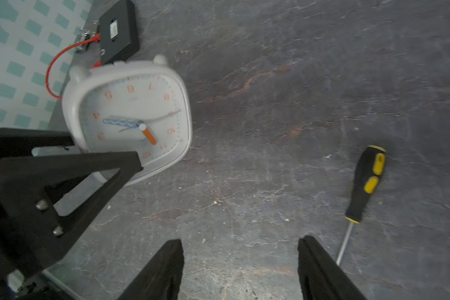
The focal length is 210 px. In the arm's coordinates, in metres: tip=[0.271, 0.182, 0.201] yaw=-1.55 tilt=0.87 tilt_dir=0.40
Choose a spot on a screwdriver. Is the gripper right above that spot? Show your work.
Screwdriver: at (371, 162)
Where the gripper would land: (301, 229)
Gap right in the picture: about 0.084 m
Gap up in the picture: about 0.068 m
Picture right, in the arm's axes = (cos(yaw), sin(yaw)) = (cos(-1.55), sin(-1.55)) = (0.021, -1.000)
Picture up, in the arm's axes = (-sin(yaw), cos(yaw)) = (1.000, 0.021)
Move = gap right * picture right + gap up * picture up = 0.084 * (0.021, -1.000) + 0.068 * (1.000, 0.021) = (0.070, -0.083) m
Goal = tip + move = (0.271, 0.182) + (0.070, -0.083) = (0.341, 0.099) m
Distance to move = sqrt(0.070^2 + (-0.083)^2) = 0.109 m
Lined up (within 0.02 m)? 0.109 >= 0.02, so no
